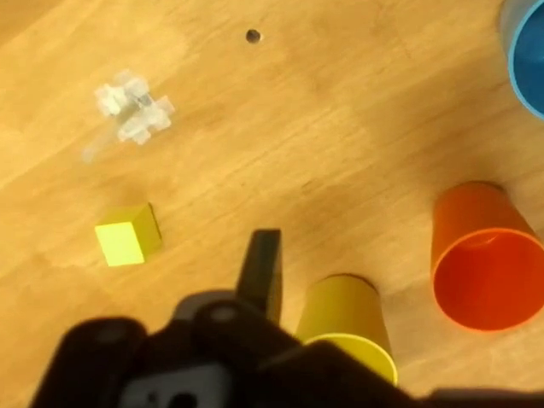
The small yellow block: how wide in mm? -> 41 mm
